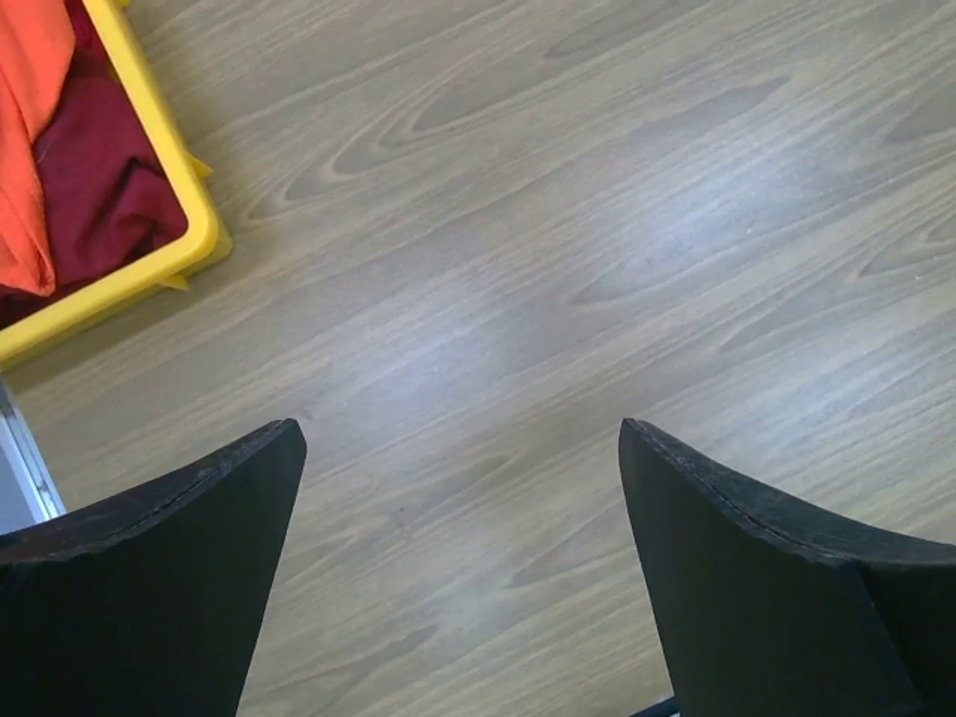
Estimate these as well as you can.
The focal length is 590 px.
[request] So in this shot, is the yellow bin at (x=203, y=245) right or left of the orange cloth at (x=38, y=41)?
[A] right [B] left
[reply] A
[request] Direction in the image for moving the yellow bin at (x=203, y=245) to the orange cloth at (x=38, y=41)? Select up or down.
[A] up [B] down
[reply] A
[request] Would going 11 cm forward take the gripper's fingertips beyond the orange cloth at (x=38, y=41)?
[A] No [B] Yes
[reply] A
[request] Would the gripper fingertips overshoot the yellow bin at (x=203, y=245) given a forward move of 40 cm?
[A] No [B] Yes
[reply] B
